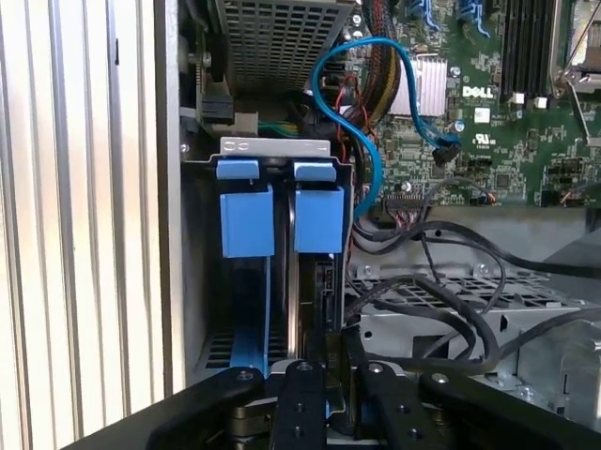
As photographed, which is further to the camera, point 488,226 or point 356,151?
point 488,226

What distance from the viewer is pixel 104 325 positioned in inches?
11.44

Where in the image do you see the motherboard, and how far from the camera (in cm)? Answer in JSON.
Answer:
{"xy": [488, 94], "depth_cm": 30.0}

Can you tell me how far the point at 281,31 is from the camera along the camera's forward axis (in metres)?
0.17

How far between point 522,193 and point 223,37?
10.87 inches

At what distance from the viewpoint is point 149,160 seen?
285 mm

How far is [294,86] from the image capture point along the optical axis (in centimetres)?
24.8

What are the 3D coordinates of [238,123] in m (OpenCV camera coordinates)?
(-0.032, -0.055, 0.193)

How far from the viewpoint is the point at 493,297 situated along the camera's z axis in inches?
9.99

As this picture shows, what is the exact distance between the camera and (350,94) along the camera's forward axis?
9.65 inches

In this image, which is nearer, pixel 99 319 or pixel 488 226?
pixel 99 319

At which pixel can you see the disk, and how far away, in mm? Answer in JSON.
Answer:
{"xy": [319, 218], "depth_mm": 154}

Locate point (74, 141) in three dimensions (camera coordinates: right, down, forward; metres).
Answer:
(-0.169, -0.067, 0.276)

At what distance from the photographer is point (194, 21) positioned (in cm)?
15.3

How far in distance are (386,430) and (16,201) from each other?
0.31 metres

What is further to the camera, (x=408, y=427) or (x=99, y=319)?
(x=99, y=319)

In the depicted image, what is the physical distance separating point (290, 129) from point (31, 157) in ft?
0.65

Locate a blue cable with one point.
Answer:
[377,176]

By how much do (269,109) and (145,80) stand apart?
9.9 cm

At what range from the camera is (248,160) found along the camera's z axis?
0.482 ft
